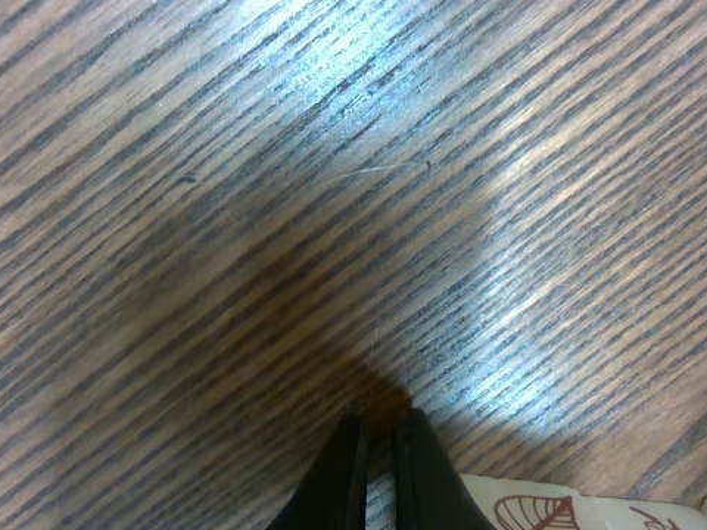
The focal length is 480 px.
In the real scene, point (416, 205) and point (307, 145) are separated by 2 cm, point to point.
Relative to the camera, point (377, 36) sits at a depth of 9 cm.
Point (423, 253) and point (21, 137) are 7 cm apart.
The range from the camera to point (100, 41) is 8 cm.
